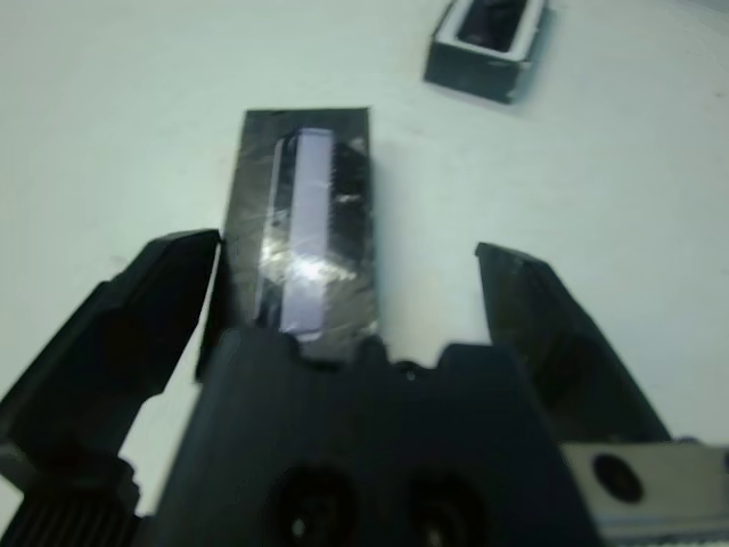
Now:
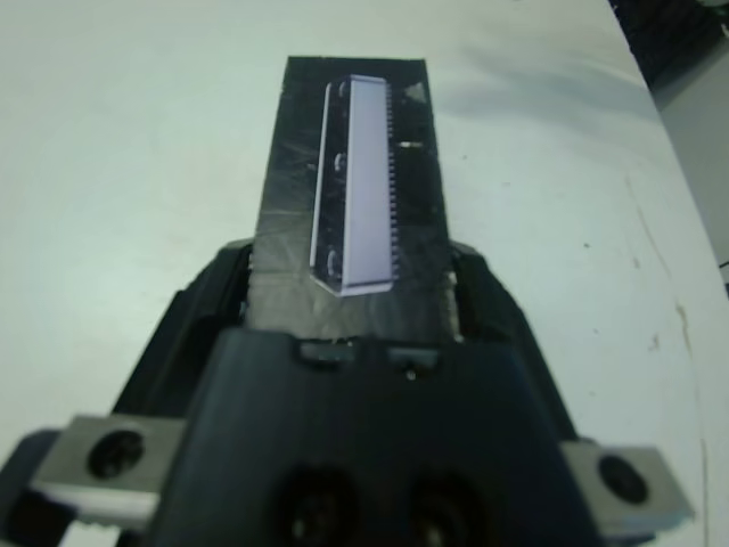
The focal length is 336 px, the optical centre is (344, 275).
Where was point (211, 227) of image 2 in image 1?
[360, 47]
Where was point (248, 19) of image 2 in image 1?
out of view
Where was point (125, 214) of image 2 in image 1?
[297, 36]
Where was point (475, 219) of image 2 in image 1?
[610, 58]
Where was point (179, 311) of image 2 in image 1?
on the gripper
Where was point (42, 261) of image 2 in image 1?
[241, 61]
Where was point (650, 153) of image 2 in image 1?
out of view
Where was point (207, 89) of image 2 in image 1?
out of view
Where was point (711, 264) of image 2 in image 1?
out of view
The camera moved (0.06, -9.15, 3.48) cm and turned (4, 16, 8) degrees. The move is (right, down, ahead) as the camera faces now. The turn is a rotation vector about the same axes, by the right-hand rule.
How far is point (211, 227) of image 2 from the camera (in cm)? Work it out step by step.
Match in image 1: (360, 47)
Lens distortion: small
Corrected for the turn = (360, 47) rotated by (-4, -16, -8) degrees = (236, 78)
Shift in y = 78 - 227 = -149 px
Pixels from centre = 78 - 275 = -197 px
Depth = (focal length · move down - pixels from centre · move ahead) / shift = (336 · (-9.15) - (-197) · 3.48) / (-149) = (-3074.4 - (-685.56)) / (-149) = -2388.84 / (-149) = 16.0 cm
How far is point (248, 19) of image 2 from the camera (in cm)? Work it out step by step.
Match in image 1: out of view, so can't triangulate
Estimated depth ≈ 25.3 cm
